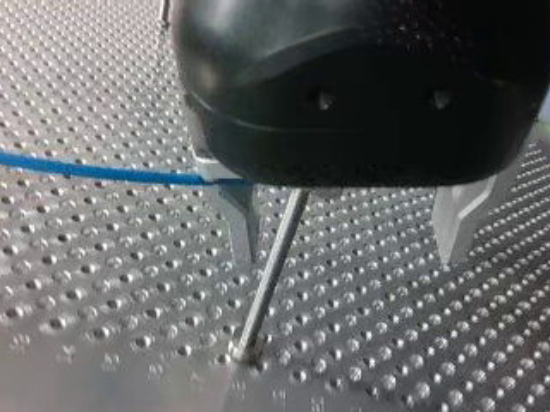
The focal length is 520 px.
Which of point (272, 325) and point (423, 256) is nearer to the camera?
point (272, 325)

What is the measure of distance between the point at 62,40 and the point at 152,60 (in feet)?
0.277

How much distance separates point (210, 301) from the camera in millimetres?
292

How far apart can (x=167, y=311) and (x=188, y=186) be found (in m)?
0.122

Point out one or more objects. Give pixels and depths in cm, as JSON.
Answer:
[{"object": "post", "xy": [272, 265], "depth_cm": 23.7}]

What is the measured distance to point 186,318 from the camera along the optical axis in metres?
0.278

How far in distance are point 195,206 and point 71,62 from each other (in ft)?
0.743

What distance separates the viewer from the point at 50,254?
289mm

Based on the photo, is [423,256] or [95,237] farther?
[423,256]

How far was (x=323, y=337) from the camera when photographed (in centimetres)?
29.4

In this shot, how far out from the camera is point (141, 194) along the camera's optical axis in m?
0.355

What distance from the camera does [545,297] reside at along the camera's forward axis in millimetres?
391

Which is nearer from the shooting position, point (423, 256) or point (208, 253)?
point (208, 253)

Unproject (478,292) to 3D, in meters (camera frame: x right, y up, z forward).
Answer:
(0.149, -0.063, 0.374)

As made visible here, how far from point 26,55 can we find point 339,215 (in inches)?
12.21

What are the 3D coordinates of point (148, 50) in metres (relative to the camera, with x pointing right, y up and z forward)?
(-0.134, 0.166, 0.572)

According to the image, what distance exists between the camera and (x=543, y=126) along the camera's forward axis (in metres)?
0.798

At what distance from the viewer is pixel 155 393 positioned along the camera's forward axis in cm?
23.7
